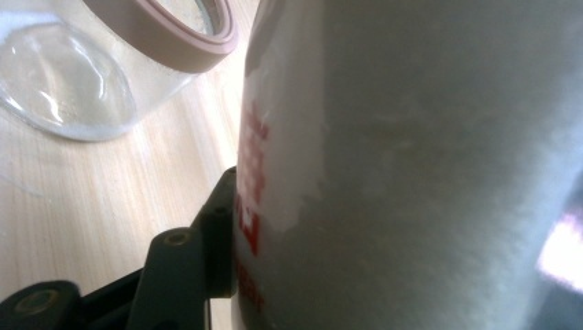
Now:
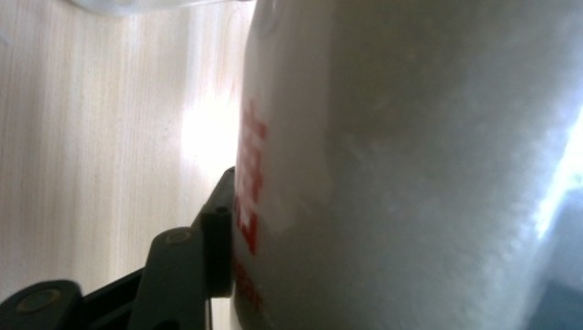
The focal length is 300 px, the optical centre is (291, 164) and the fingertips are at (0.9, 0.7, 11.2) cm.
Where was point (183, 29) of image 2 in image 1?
[183, 120]
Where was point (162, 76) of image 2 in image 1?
[179, 166]
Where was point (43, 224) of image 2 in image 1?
out of view
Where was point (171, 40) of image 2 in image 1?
[175, 134]
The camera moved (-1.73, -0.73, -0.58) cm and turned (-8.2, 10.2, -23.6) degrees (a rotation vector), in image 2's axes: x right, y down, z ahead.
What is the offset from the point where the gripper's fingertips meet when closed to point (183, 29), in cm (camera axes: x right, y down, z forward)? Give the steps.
Same point in image 1: (183, 120)
Lens distortion: small
Corrected for the turn = (183, 120) rotated by (8.2, -10.2, 23.6) degrees = (153, 13)
Disparity in x = 153 - 183 = -30 px
Pixels from centre = 153 - 291 = -138 px
Depth = (focal length * move right - pixels from centre * move ahead) / disparity = (300 * (-1.73) - (-138) * (-0.58)) / (-30) = (-519 - 80.04) / (-30) = -599.04 / (-30) = 20.0 cm
Right of the camera = (x - centre x) * depth / focal length = (183 - 291) * 20.0 / 300 = -7.2 cm
Down from the camera = (y - centre y) * depth / focal length = (29 - 164) * 20.0 / 300 = -9.0 cm
Offset = (right, down, depth) - fingertips = (-7.2, -9.0, 20.0) - (0.9, 0.7, 11.2) = (-8.1, -9.7, 8.8) cm
Would closing now pinch that exact spot? no
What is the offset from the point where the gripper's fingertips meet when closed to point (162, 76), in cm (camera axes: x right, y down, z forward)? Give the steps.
Same point in image 1: (179, 166)
Lens distortion: small
Corrected for the turn = (179, 166) rotated by (8.2, -10.2, 23.6) degrees = (130, 60)
Disparity in x = 130 - 162 = -32 px
Pixels from centre = 130 - 291 = -161 px
Depth = (focal length * move right - pixels from centre * move ahead) / disparity = (300 * (-1.73) - (-161) * (-0.58)) / (-32) = (-519 - 93.38) / (-32) = -612.38 / (-32) = 19.1 cm
Right of the camera = (x - centre x) * depth / focal length = (162 - 291) * 19.1 / 300 = -8.2 cm
Down from the camera = (y - centre y) * depth / focal length = (76 - 164) * 19.1 / 300 = -5.6 cm
Offset = (right, down, depth) - fingertips = (-8.2, -5.6, 19.1) - (0.9, 0.7, 11.2) = (-9.1, -6.3, 7.9) cm
Would closing now pinch that exact spot? no
